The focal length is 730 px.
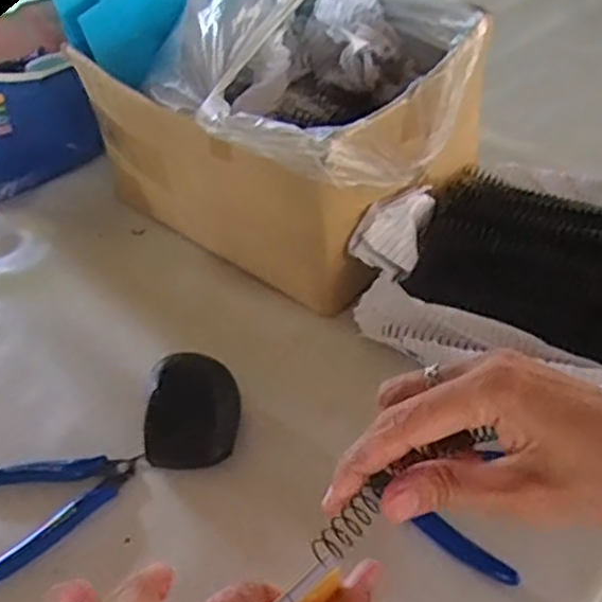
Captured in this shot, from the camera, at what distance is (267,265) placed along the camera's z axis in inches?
22.74

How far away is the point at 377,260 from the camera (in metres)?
0.545

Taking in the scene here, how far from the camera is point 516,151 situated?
0.707 m

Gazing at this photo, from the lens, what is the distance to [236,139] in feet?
1.594

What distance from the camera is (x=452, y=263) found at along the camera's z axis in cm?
54.5

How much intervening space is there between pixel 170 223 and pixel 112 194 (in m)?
0.092

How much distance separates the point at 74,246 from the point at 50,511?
0.872 feet

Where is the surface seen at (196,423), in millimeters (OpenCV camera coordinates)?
(-70, 82, 489)

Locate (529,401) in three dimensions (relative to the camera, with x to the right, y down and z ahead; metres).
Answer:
(0.085, 0.037, 0.272)

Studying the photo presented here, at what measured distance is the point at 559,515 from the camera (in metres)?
0.270

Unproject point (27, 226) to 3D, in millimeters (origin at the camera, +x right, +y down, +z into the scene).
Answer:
(-255, -70, 687)

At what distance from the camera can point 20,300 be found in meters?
0.623

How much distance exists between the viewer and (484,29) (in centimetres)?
55.5

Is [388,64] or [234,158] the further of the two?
[388,64]

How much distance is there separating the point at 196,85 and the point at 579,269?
1.002ft

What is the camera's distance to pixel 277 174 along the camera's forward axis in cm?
49.5

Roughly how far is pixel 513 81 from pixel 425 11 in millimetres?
224

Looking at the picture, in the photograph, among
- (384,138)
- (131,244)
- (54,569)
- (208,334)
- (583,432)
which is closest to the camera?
(583,432)

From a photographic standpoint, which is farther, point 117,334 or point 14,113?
point 14,113

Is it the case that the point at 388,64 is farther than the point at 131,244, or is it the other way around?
the point at 131,244

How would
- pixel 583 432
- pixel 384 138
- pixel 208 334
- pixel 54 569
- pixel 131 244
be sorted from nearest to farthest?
1. pixel 583 432
2. pixel 54 569
3. pixel 384 138
4. pixel 208 334
5. pixel 131 244

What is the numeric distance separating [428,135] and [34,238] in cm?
36.7

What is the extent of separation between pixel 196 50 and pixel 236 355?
231 millimetres
